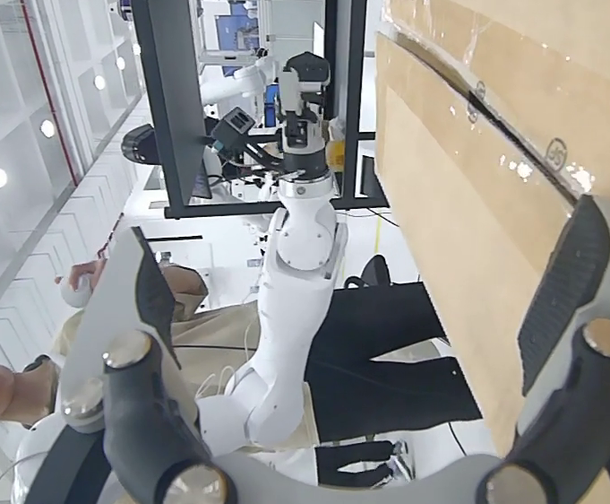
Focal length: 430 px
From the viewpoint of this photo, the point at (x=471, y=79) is 163 millimetres away.
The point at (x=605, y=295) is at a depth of 76 millimetres.
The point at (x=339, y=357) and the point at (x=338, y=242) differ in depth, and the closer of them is the point at (x=338, y=242).
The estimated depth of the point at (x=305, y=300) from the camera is 640 millimetres.
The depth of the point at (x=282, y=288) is 636 millimetres.
